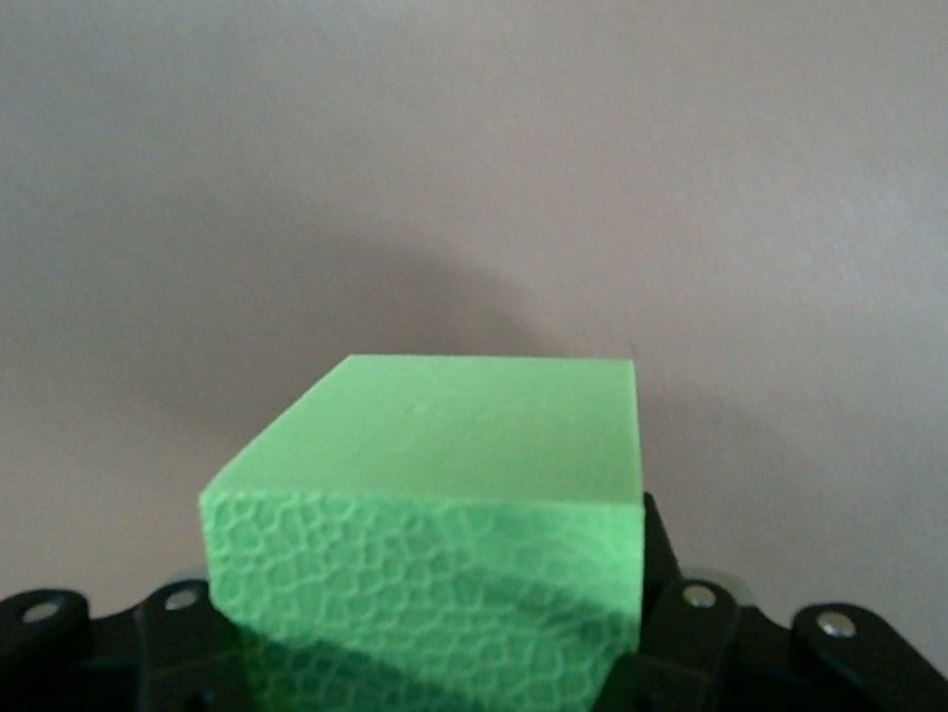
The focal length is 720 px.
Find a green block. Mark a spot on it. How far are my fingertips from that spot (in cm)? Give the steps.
Where the fingertips would meet: pixel (479, 546), depth: about 16.4 cm
Green block: pixel (426, 536), depth: about 9.6 cm
Forward = object depth - fingertip depth = 9.6 - 16.4 = -6.8 cm
Right of the fingertips: about -0.3 cm
Down from the fingertips: about -2.7 cm
Total distance = sqrt(forward^2 + right^2 + down^2) = sqrt((-6.8)^2 + (-0.3)^2 + (-2.7)^2) = 7.3 cm
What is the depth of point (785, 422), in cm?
21.0
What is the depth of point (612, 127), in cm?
20.2
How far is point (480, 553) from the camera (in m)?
0.10
